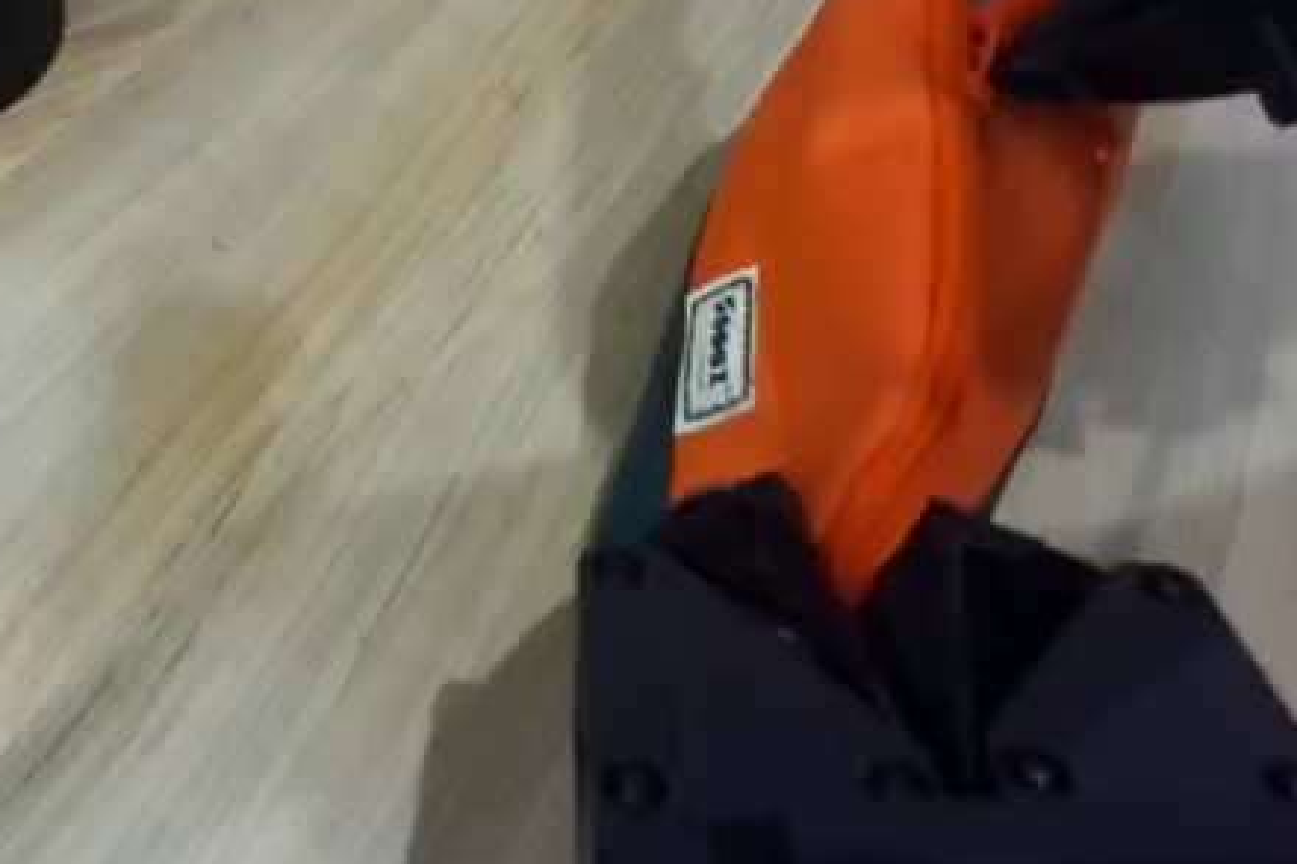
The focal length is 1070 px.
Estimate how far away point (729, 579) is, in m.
0.14
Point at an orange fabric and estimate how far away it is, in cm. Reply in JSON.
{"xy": [909, 207], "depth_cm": 21.1}
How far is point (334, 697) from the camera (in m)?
0.22
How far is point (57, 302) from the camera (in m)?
0.24
